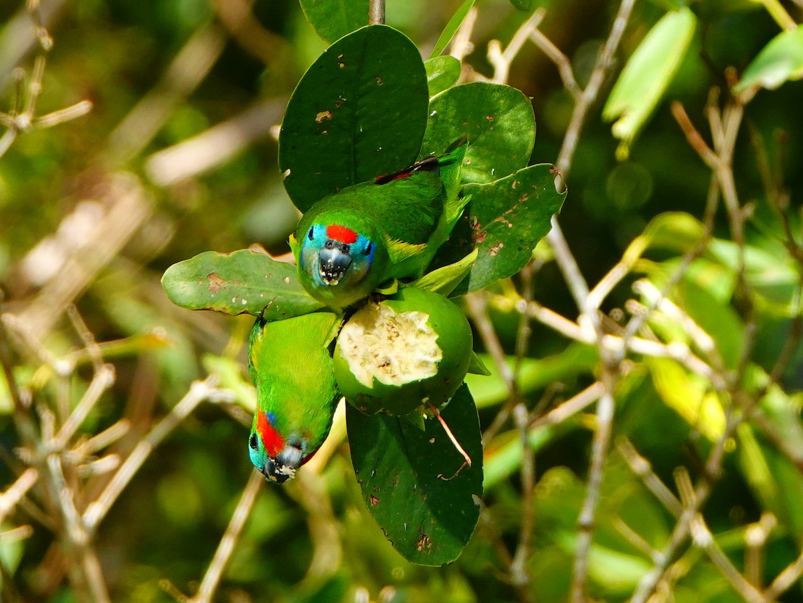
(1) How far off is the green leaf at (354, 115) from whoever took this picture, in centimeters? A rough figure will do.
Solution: 42 centimeters.
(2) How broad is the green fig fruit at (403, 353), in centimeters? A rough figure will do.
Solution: 4 centimeters.
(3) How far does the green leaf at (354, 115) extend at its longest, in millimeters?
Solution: 66 millimeters.
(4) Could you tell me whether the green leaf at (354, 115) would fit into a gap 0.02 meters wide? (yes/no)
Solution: No.
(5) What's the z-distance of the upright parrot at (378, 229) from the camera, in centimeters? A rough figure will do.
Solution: 40 centimeters.
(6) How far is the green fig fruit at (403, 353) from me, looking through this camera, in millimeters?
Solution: 392 millimeters.
